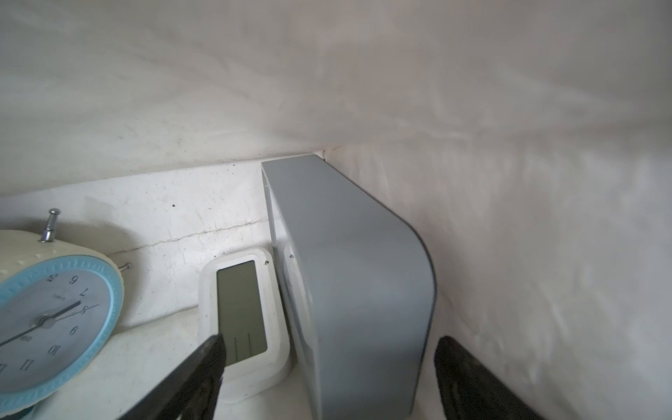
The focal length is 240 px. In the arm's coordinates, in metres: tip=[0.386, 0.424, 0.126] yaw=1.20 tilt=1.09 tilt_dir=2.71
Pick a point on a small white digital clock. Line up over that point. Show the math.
Small white digital clock: at (241, 309)
Where the gripper would land: (317, 364)
Gap right in the image ≈ -0.056 m
Gap up in the image ≈ 0.032 m
Image right, in the arm's axes = (cos(yaw), sin(yaw)) = (cos(1.20), sin(1.20)) = (0.362, 0.932)
Image up, in the arm's axes = (-sin(yaw), cos(yaw)) = (-0.932, 0.362)
Move = gap right · image right + gap up · image up = -0.056 · (0.362, 0.932) + 0.032 · (-0.932, 0.362) = (-0.050, -0.041) m
New position = tip + move = (0.386, 0.424) + (-0.050, -0.041) = (0.336, 0.383) m
Distance to move = √((-0.050)² + (-0.041)²) = 0.065 m
Lined up before moving (within 0.02 m)? 0.065 ≥ 0.02, so no
